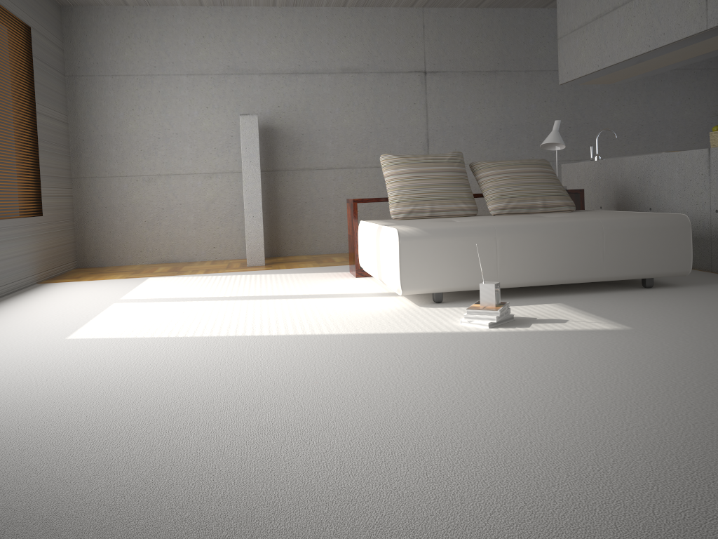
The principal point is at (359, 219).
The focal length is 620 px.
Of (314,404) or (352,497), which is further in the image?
(314,404)

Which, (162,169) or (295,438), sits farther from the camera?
(162,169)

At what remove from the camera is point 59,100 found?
7138mm

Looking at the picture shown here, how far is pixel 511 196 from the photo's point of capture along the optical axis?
5421 mm

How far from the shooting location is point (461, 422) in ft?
6.68

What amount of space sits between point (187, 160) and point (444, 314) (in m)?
4.87

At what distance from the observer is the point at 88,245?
24.7 ft

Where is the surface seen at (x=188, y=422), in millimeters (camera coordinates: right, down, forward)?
(-589, 699, 2145)

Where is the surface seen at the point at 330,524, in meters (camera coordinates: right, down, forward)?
(-0.07, 0.71, 1.44)

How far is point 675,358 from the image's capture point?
8.72ft

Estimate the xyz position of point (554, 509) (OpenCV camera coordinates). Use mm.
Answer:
(464, 685, 1469)

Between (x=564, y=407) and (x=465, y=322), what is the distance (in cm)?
136

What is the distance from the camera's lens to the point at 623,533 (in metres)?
1.36

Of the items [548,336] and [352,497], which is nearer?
[352,497]

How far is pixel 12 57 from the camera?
21.0ft

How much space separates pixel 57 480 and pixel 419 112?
6.92 meters

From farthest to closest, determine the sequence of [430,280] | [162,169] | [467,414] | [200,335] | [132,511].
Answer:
[162,169]
[430,280]
[200,335]
[467,414]
[132,511]

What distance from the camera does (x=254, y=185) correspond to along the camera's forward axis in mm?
6877

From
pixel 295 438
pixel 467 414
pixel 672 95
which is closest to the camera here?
pixel 295 438

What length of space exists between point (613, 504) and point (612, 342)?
1.62 metres

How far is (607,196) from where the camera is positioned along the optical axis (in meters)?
6.54

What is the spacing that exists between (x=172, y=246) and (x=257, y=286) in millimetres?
2770

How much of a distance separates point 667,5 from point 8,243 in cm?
620
